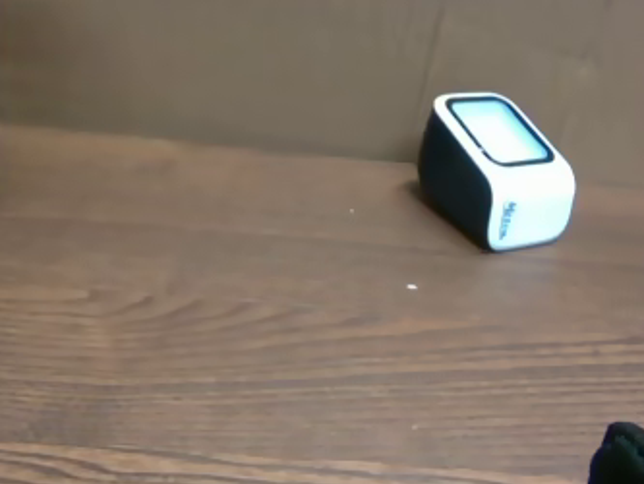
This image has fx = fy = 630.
Query: From the camera, how far is the surface at column 323, row 235? Tell me briefly.
Result: About 19 in.
Query: I'd like to know the distance between the surface at column 590, row 455 and the surface at column 200, row 392. Tell me briefly.
Result: Approximately 8 in.
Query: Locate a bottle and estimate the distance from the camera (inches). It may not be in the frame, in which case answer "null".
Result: null
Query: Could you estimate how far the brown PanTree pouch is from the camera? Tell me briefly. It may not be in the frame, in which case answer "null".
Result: null
